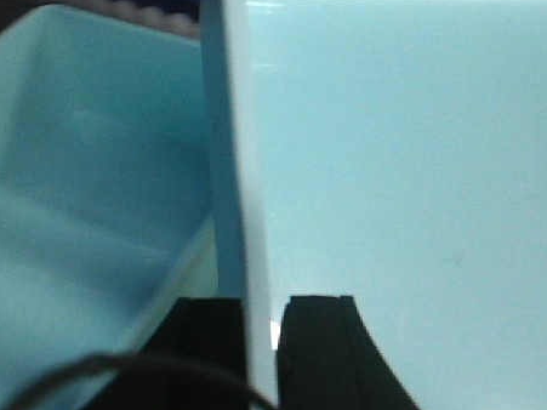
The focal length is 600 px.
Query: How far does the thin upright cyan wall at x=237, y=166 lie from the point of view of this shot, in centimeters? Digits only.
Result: 11.2
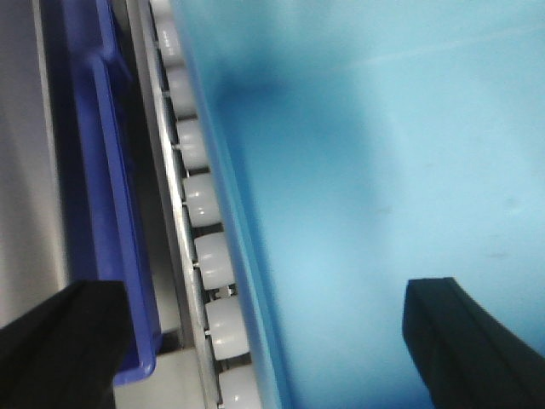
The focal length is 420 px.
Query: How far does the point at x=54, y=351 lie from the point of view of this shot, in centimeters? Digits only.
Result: 8.5
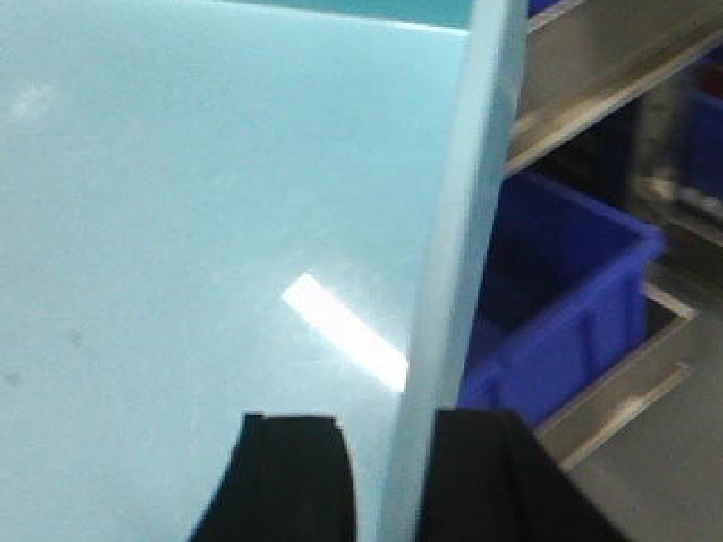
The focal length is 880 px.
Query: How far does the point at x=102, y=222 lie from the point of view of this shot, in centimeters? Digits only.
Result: 22.3
